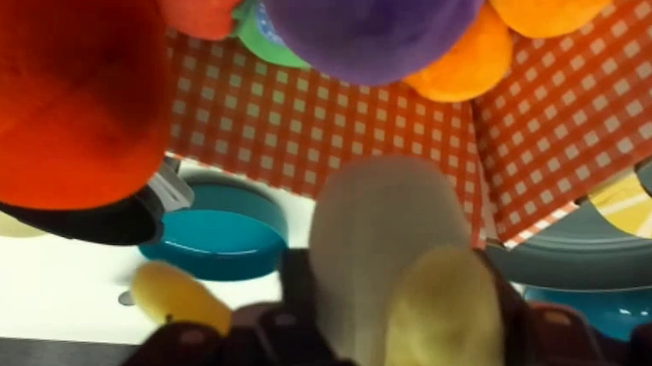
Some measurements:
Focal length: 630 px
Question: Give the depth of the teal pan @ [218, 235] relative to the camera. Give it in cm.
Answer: 50.8

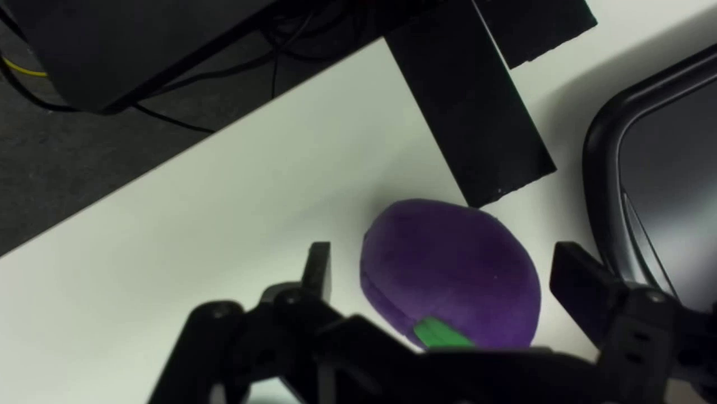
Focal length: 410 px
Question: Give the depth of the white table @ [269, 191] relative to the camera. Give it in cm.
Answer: 22.8

